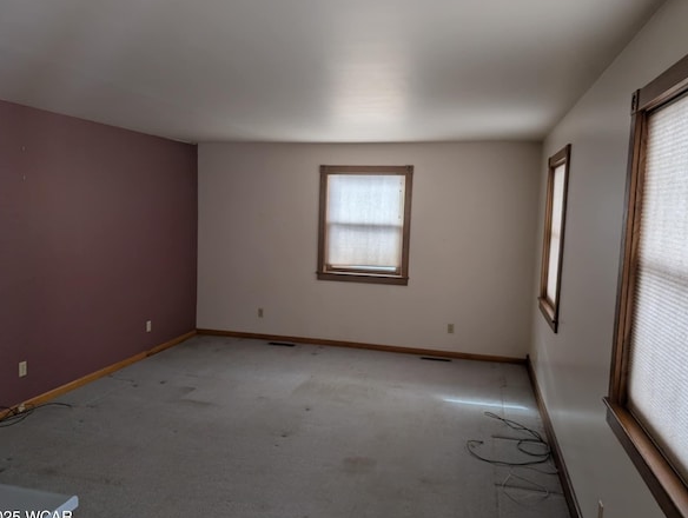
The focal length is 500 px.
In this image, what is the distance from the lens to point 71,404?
12.9 feet

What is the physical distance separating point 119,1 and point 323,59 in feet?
3.03

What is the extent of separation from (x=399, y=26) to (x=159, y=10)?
91cm

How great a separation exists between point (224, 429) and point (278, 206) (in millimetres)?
2906

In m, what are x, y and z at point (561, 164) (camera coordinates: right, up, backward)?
(1.64, 0.72, -3.79)

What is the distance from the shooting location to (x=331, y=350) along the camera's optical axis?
5.67m

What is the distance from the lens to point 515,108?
11.5ft

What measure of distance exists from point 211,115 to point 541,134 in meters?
2.94

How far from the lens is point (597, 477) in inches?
85.6

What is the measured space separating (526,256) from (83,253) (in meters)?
4.22

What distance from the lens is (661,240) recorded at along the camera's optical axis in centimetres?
166

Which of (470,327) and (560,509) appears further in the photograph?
(470,327)

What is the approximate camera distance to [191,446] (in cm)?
331

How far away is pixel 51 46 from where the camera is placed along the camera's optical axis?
238cm

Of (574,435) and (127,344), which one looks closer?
(574,435)

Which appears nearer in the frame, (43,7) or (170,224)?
(43,7)

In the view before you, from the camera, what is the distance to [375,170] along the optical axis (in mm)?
5493

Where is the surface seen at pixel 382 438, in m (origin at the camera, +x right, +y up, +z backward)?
(0.27, -1.25, -3.52)

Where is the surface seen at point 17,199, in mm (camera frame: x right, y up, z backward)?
(-2388, 434, -3704)

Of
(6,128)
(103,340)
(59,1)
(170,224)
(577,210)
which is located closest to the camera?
(59,1)

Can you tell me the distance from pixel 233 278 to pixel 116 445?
9.62 ft

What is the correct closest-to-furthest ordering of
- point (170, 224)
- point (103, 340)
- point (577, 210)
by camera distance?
point (577, 210), point (103, 340), point (170, 224)

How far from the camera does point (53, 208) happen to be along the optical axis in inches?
158
